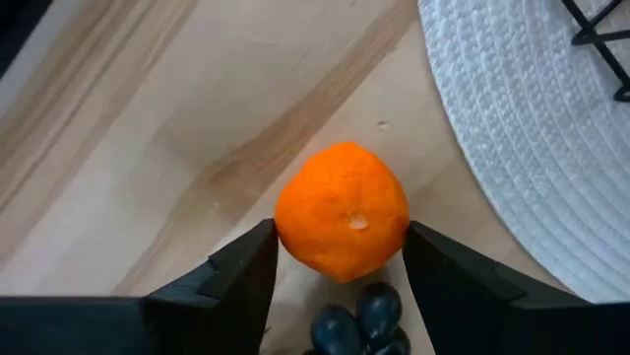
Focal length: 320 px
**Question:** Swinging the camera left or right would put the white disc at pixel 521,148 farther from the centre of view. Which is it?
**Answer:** Left

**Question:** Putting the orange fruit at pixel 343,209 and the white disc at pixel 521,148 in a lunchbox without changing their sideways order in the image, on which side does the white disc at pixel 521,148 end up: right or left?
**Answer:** Right

